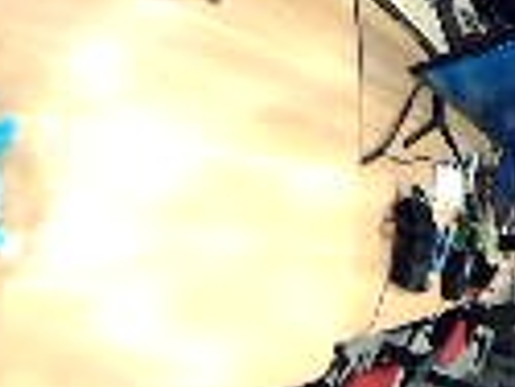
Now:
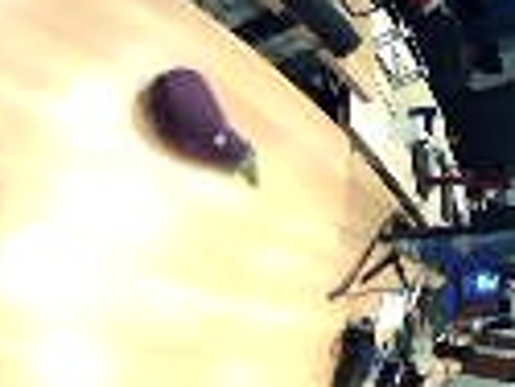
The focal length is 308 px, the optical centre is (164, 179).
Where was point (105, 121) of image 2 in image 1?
out of view
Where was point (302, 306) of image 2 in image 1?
[329, 163]
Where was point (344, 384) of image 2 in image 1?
[405, 274]
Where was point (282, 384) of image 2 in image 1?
[325, 268]
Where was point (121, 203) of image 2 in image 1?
[33, 31]
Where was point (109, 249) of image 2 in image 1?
[23, 84]
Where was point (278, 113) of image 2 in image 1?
out of view
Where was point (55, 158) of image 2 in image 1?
out of view
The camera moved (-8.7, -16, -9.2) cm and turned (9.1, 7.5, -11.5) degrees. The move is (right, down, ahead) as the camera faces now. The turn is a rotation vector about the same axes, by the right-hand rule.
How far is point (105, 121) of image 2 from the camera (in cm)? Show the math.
Match in image 1: out of view, so can't triangulate
Depth ≈ 36.8 cm
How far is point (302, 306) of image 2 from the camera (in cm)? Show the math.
Match in image 1: (329, 163)
Lens distortion: too large to triangulate
Depth ≈ 53.4 cm
